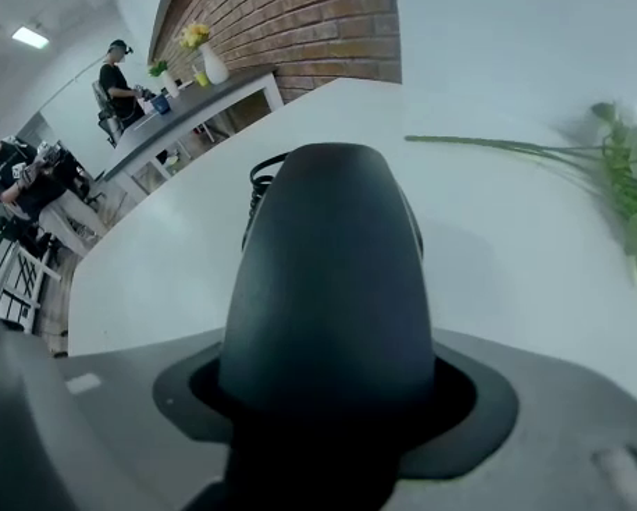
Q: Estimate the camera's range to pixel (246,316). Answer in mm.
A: 71 mm.
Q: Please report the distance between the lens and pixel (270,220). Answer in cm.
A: 8.0 cm.
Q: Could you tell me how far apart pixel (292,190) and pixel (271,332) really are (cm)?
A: 5.5 cm.
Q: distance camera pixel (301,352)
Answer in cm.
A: 6.6 cm.
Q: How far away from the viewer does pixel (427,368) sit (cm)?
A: 6.5 cm.
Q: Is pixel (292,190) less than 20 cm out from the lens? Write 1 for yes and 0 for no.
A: 1
